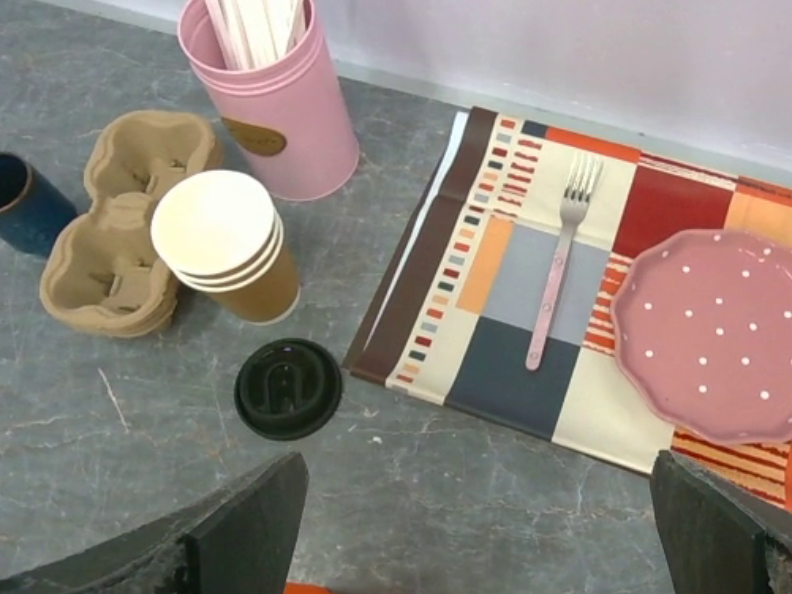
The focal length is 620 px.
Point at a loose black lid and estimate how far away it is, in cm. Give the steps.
Pixel: (286, 389)
Edge pixels: (249, 428), (326, 351)
Size in the image = sqrt((326 - 249)^2 + (428 - 351)^2) = 109 px
Actual size: about 8.9 cm
Depth = focal length * actual size / size in the image = 620 * 8.9 / 109 = 50.6 cm
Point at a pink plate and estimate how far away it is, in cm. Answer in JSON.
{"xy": [729, 334], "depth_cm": 52.2}
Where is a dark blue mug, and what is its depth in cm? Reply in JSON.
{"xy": [7, 188], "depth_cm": 53.4}
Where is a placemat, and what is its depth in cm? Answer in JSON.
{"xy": [505, 337], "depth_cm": 53.5}
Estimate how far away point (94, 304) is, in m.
0.53
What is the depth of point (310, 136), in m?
0.53
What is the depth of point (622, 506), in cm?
48.6
